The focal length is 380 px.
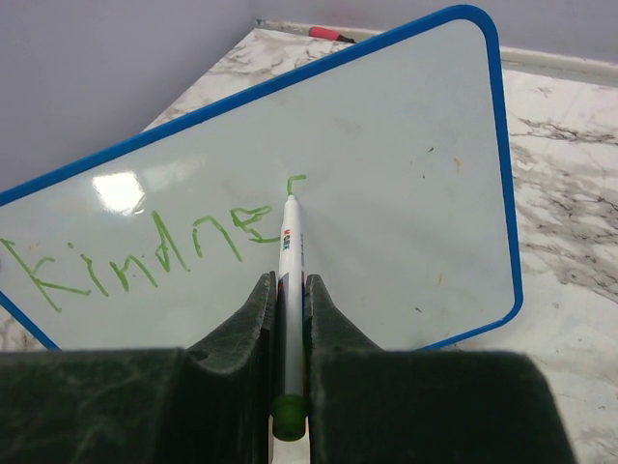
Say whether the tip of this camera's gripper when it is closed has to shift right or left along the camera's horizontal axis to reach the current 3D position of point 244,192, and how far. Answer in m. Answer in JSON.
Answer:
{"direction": "left", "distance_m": 0.029}

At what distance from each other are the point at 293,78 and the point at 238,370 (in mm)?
147

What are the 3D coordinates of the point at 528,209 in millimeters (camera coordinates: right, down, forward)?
(191, -23, 332)

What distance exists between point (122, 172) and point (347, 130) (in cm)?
11.4

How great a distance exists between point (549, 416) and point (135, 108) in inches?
26.78

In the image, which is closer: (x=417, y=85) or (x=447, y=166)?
(x=417, y=85)

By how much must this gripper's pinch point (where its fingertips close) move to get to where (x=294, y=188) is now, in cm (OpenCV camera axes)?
(-0.3, -4.4, 5.0)

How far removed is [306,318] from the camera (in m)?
0.102

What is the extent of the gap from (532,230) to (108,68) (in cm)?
58.9

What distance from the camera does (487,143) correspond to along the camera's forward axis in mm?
193

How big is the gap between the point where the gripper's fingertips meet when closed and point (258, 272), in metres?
0.078

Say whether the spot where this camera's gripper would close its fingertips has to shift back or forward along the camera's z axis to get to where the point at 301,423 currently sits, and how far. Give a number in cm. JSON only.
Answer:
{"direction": "back", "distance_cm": 6.3}

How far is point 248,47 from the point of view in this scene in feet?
2.051

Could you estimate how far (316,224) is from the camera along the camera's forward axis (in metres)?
0.210

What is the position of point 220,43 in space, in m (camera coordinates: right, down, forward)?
(-0.163, -0.341, 0.672)

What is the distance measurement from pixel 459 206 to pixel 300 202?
0.088m

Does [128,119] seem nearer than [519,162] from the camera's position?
No

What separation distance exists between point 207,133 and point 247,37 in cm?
55.2

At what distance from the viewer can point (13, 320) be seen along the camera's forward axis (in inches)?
17.33

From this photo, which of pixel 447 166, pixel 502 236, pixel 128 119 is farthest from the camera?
pixel 128 119

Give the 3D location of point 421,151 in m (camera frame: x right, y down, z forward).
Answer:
(0.056, -0.043, 0.194)

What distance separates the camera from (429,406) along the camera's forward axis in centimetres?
3.1

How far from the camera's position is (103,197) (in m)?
0.192

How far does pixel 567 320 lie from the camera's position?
0.276 metres

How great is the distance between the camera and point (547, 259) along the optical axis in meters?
0.303

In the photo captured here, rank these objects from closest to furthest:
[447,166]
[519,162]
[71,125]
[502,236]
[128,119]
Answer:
[447,166] → [502,236] → [519,162] → [71,125] → [128,119]

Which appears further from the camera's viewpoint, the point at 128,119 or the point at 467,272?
the point at 128,119
